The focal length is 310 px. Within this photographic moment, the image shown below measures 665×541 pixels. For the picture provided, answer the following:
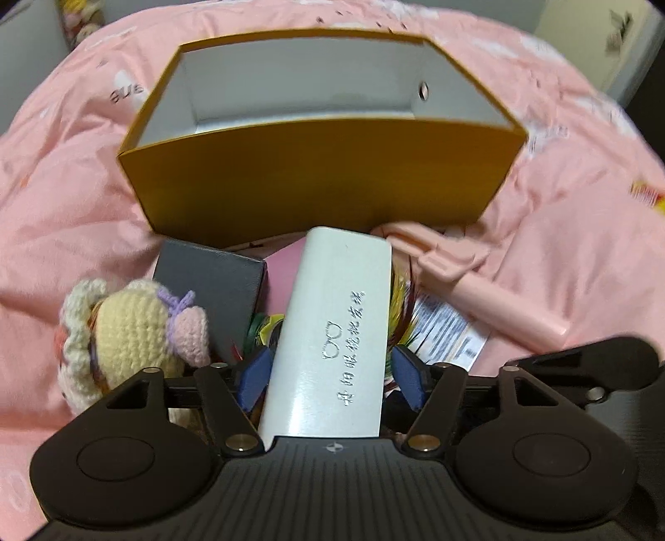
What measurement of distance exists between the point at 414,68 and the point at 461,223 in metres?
0.22

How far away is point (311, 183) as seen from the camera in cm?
20.5

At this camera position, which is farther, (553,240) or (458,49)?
(458,49)

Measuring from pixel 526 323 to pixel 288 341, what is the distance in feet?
0.49

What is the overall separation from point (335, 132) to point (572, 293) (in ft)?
0.64

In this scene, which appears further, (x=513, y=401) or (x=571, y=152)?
(x=571, y=152)

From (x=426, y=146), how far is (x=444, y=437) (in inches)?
7.24

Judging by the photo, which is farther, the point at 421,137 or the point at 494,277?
the point at 494,277

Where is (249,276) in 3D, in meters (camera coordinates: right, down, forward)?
(-0.052, -0.001, 0.184)

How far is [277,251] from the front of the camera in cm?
21.8

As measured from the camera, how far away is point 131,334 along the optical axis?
108mm

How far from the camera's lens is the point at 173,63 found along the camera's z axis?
22.9cm

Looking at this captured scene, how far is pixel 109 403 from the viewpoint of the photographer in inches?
2.52

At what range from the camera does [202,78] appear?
0.935 ft

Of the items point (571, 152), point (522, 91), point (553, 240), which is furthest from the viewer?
point (522, 91)

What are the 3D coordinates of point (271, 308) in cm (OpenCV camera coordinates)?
(-4.3, 2.0, 20.7)

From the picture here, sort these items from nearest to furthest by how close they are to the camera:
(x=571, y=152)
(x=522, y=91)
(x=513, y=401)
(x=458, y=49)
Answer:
(x=513, y=401)
(x=571, y=152)
(x=522, y=91)
(x=458, y=49)

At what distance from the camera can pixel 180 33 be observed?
32.4cm

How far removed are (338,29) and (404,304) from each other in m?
0.31

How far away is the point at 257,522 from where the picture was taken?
39 mm

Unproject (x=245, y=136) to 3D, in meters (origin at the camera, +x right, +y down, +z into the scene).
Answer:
(-0.052, -0.083, 0.163)

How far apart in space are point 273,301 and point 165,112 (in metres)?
0.20

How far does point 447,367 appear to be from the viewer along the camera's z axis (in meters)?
0.10
